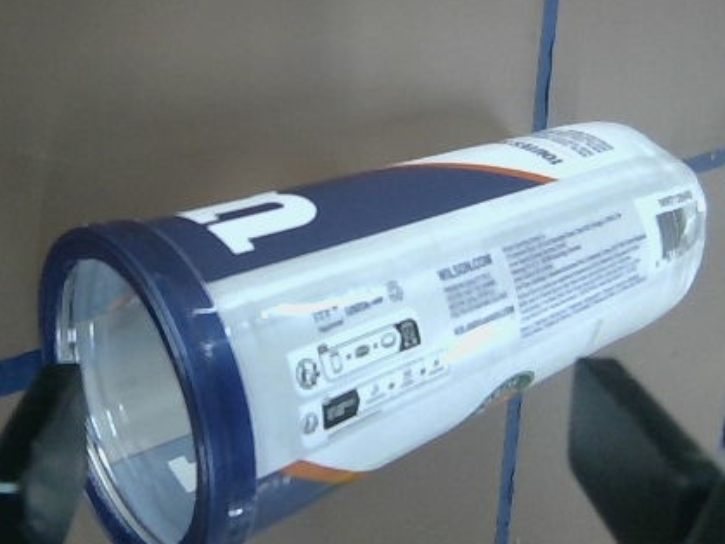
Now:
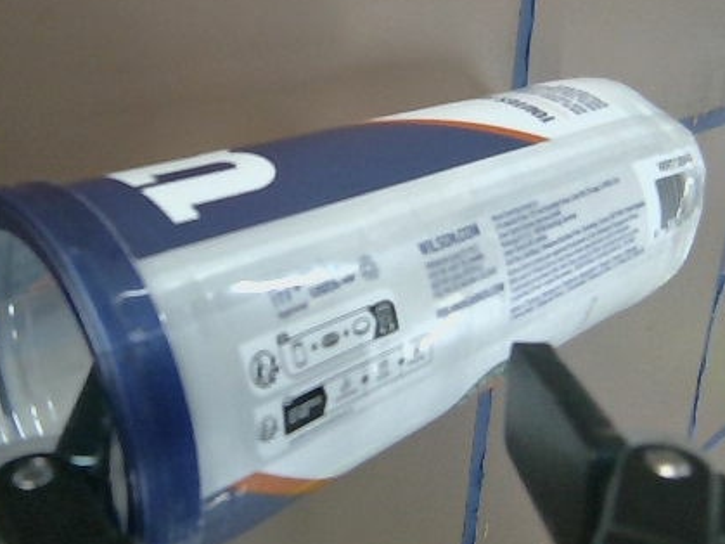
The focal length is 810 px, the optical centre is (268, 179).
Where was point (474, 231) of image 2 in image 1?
[487, 260]
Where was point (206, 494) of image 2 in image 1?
[260, 475]
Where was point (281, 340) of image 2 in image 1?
[321, 350]
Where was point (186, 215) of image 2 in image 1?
[243, 247]
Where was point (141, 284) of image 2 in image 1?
[210, 304]
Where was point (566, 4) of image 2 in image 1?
[580, 52]
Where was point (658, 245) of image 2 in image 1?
[660, 273]
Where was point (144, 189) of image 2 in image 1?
[209, 226]
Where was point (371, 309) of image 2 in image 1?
[396, 326]
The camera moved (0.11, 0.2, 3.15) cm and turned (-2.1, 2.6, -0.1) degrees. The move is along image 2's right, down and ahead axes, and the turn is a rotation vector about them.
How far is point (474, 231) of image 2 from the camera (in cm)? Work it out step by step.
Match in image 1: (487, 260)
Lens distortion: small
With the camera's turn undone = (487, 260) rotated by (2.1, -2.6, 0.1) degrees = (447, 230)
Shift in x = 447 − 474 = -27 px
Pixels from centre = 447 − 268 = 179 px
Depth = (focal length × move right − pixels from centre × move ahead) ÷ shift = (810 × 0.11 − 179 × 3.15) ÷ (-27) = (89.1 − 563.85) ÷ (-27) = -474.75 ÷ (-27) = 17.6 cm
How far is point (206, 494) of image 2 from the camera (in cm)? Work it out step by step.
Match in image 1: (260, 475)
Lens distortion: small
With the camera's turn undone = (260, 475) rotated by (2.1, -2.6, 0.1) degrees = (223, 442)
Shift in y = 442 − 494 = -52 px
Pixels from centre = 442 − 179 = 263 px
Depth = (focal length × move down − pixels from centre × move ahead) ÷ shift = (810 × 0.2 − 263 × 3.15) ÷ (-52) = (162 − 828.45) ÷ (-52) = -666.45 ÷ (-52) = 12.8 cm
